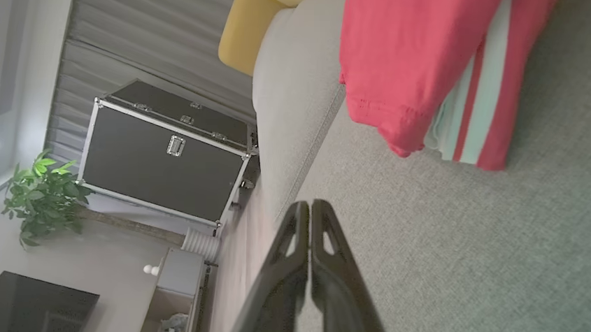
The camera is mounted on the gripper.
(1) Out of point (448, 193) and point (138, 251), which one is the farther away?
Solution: Point (138, 251)
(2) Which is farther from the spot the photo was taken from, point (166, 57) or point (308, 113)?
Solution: Point (166, 57)
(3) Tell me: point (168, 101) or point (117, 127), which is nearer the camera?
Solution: Point (117, 127)
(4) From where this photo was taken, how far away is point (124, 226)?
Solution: 11.4 feet
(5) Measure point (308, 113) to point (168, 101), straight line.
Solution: 9.1 feet
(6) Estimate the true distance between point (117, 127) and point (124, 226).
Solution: 4.4 feet
